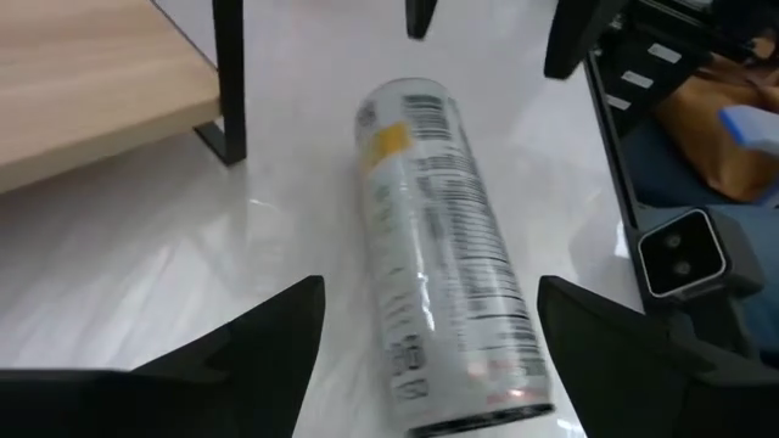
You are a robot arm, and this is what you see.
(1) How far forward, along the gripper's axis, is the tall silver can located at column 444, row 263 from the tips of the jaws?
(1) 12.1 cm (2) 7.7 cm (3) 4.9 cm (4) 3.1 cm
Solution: 4
